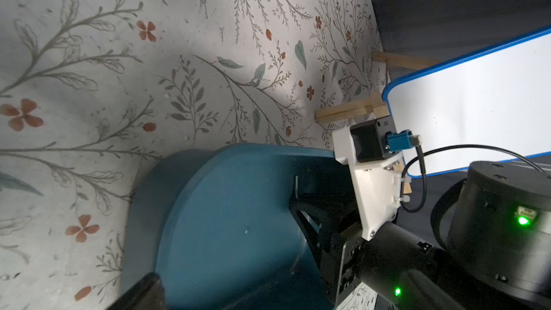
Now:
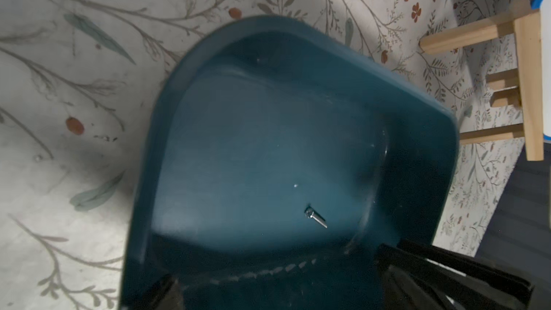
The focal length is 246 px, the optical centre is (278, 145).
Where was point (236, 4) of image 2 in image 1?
[151, 119]
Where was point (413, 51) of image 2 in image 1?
[311, 122]
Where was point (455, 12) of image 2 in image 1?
[340, 86]
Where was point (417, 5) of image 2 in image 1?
[310, 87]
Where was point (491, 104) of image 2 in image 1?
hidden
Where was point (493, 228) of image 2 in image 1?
hidden
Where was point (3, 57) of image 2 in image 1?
out of view
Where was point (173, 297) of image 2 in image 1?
on the gripper
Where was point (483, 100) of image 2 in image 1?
hidden
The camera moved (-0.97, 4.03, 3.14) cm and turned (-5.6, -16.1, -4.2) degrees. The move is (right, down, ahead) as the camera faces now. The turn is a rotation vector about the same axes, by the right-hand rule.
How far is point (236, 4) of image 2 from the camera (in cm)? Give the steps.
In image 1: (151, 119)
Lens distortion: small, but non-square pixels can throw off triangulation
Estimated depth ≈ 14.4 cm
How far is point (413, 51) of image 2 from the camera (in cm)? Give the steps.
In image 1: (311, 122)
Lens distortion: small, but non-square pixels can throw off triangulation
Estimated depth ≈ 25.8 cm
